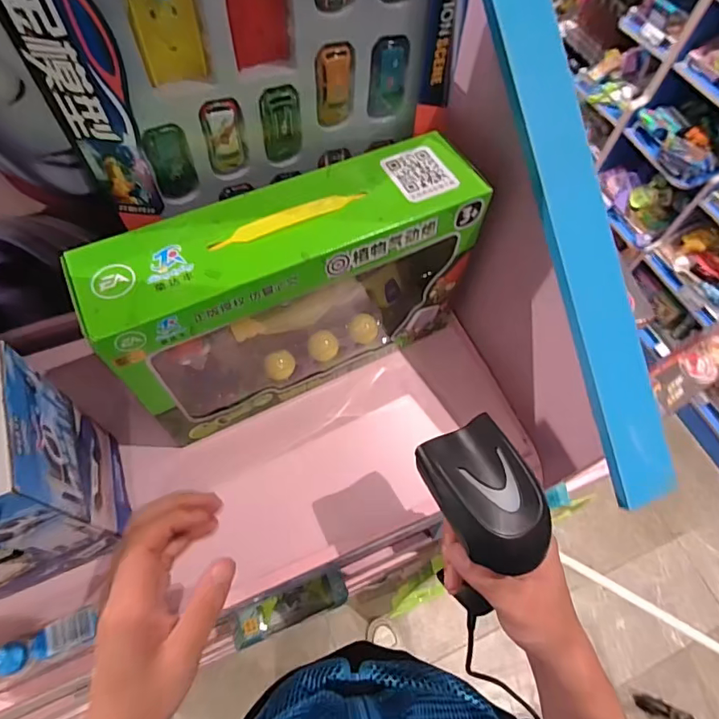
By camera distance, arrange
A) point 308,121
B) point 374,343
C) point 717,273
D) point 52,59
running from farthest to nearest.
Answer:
point 717,273, point 374,343, point 308,121, point 52,59

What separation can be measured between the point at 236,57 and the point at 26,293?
0.977 ft

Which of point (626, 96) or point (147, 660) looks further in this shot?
point (626, 96)

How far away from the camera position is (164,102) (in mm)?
329

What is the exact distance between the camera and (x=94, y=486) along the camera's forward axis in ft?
1.268

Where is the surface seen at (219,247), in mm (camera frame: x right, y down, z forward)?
(-103, -83, 348)

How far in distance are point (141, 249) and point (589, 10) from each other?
96.80 inches

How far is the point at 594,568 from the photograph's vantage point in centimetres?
159.6

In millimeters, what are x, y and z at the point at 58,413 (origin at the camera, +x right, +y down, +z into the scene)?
(-234, 42, 368)

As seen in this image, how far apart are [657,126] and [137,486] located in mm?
1903

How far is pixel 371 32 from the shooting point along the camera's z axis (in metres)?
0.349

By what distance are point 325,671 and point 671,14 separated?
6.562 feet

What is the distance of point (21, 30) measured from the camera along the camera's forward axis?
256 millimetres

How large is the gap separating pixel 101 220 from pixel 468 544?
390mm

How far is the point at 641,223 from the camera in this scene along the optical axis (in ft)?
5.768

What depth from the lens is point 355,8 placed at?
33.1 centimetres

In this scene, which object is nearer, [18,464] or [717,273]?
[18,464]

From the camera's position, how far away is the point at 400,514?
18.28 inches

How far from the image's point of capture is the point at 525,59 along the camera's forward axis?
35.3 cm

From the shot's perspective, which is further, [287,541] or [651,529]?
[651,529]

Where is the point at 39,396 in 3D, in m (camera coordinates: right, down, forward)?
(-0.233, 0.027, 0.345)

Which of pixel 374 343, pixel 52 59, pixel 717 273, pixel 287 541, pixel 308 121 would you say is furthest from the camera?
pixel 717 273

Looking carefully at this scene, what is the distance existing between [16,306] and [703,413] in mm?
2057
